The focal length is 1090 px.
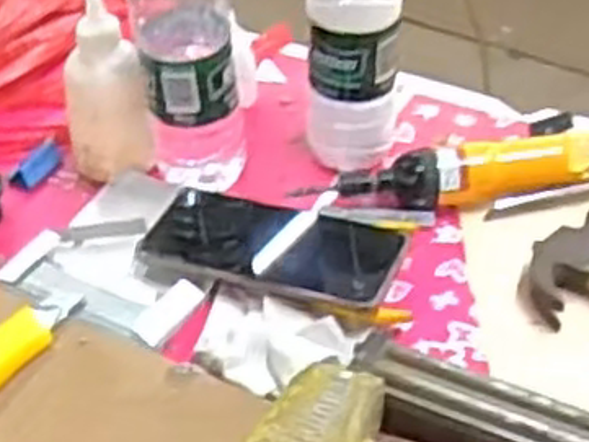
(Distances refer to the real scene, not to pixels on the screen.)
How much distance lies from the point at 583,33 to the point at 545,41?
0.065 m

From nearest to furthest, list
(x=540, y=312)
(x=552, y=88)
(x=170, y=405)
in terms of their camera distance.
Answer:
(x=170, y=405) < (x=540, y=312) < (x=552, y=88)

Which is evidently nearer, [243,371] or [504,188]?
[243,371]

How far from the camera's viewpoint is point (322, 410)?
0.521m

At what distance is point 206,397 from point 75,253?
16.4cm

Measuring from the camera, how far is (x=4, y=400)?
23.41 inches

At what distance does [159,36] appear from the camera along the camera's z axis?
70.6 cm

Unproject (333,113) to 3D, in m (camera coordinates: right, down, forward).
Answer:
(0.026, -0.072, 0.733)

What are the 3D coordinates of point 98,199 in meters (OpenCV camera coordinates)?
(-0.136, -0.015, 0.749)

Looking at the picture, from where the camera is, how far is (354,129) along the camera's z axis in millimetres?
734

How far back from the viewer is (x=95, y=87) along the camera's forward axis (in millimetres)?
718

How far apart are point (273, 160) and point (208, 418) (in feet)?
0.796

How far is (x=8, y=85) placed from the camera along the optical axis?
0.831m

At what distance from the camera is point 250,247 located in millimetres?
767

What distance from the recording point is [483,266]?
68.5 centimetres

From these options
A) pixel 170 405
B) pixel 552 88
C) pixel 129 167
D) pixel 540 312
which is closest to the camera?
pixel 170 405

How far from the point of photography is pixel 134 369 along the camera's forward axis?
0.615m

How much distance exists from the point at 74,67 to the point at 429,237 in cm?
26.0

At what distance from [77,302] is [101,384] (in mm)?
69

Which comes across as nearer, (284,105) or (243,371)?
(243,371)

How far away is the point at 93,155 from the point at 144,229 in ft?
0.241

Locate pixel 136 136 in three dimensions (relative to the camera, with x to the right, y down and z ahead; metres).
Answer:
(-0.109, -0.058, 0.741)

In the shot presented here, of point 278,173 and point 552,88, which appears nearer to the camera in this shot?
point 278,173
